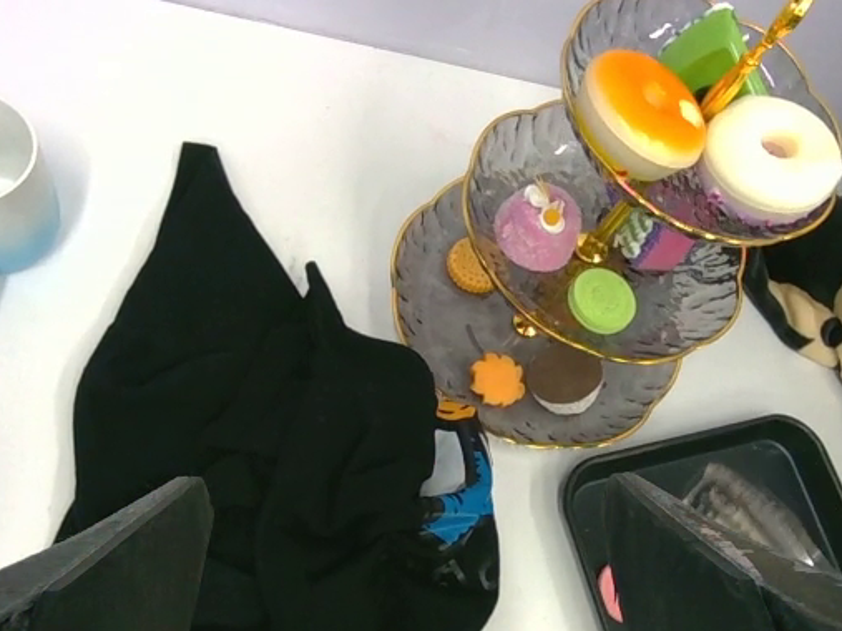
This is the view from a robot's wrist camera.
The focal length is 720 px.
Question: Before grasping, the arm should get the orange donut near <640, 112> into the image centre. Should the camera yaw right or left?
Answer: right

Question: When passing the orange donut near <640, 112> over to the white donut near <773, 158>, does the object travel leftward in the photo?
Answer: no

